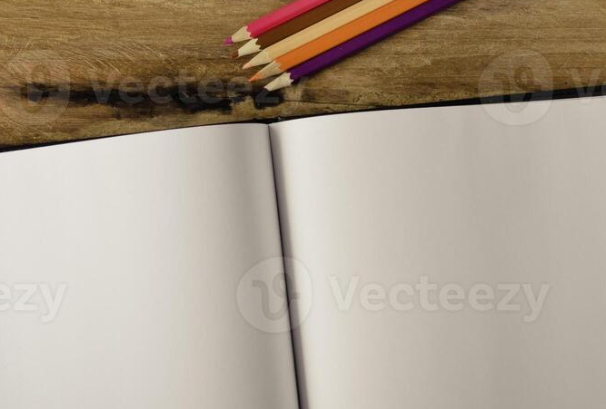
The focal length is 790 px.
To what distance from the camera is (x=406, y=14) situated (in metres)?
0.56

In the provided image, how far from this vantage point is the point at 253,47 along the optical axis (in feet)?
1.84

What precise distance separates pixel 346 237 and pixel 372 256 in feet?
0.07

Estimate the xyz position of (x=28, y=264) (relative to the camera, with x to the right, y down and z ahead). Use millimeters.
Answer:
(-193, 41, 569)

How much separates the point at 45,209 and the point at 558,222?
365mm

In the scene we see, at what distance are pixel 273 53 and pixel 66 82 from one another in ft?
0.52

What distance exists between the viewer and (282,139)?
0.56m

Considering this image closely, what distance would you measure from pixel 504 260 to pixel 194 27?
11.2 inches

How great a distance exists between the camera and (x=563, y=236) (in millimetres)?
570

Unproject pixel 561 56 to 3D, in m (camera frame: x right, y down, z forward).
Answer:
(0.19, -0.11, 0.57)

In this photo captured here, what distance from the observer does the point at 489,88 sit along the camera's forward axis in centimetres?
58

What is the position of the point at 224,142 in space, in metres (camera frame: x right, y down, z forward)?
(-0.05, -0.04, 0.54)

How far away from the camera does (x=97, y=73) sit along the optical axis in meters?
0.59

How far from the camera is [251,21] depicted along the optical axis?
22.8 inches

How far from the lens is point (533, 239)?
570 mm

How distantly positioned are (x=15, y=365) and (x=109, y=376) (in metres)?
0.07

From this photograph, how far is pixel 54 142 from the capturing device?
0.59 metres

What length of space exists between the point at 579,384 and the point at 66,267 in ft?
1.22
